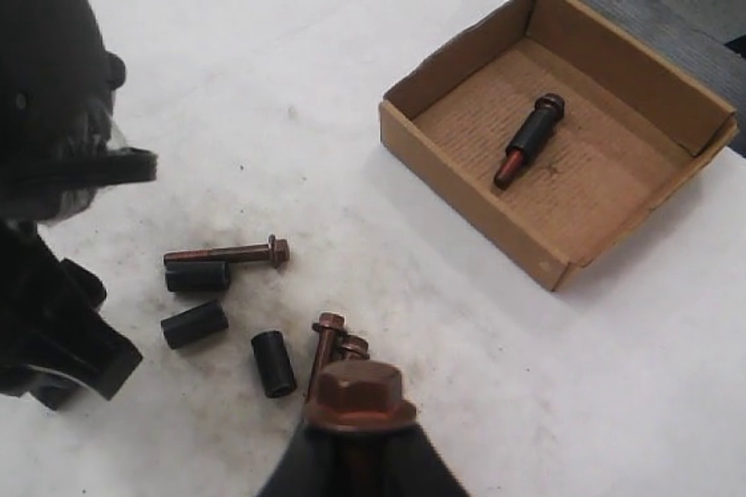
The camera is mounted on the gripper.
Input: Where would the cardboard box located at (641,129) land, bottom or top, once the image is given a quarter-turn counterclockwise?
Output: top
Input: At a constant speed, which of the copper bolt located at (327,326) or the rusty bolt located at (357,397) would the camera reach sooner if heading straight for it?
Output: the rusty bolt
Input: To look directly at the cardboard box located at (641,129), should a person sharing the camera's viewpoint turn left or right?
Output: right
Input: Is it true that the rusty bolt located at (357,397) is closer to the camera than the copper bolt located at (327,326)?
Output: yes
